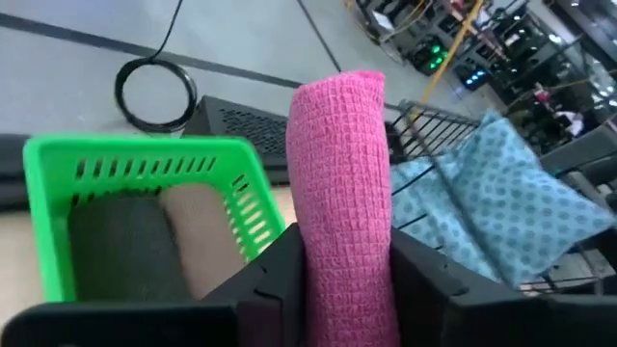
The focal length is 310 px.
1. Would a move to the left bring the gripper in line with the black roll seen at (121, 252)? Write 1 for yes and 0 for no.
1
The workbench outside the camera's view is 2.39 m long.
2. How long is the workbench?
The workbench is 2.39 m long.
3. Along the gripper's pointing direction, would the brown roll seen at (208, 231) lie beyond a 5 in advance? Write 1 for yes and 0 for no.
0
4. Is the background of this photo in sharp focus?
No, the background looks rather soft and blurry.
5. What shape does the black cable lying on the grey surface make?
A round loop
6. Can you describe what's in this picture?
A gripper holds a rolled pink cloth near a green plastic basket with dark and brown cloth items in it, with a blue patterned fabric and some electronic equipment in the background.
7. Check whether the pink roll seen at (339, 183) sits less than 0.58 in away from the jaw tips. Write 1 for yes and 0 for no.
0
